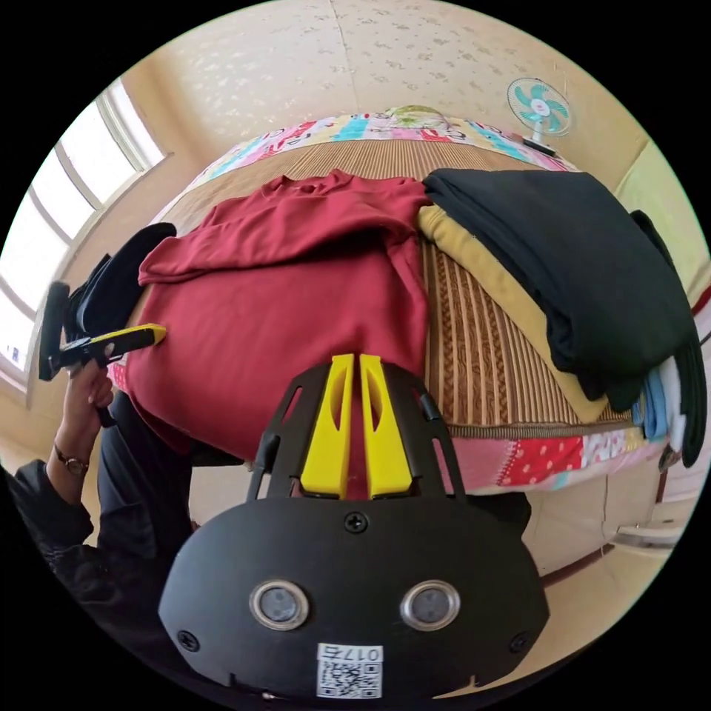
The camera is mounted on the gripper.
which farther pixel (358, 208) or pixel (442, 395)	pixel (358, 208)
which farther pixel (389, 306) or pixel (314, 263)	pixel (314, 263)
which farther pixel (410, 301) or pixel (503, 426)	pixel (410, 301)
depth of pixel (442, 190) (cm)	22
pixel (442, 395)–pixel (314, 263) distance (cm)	24
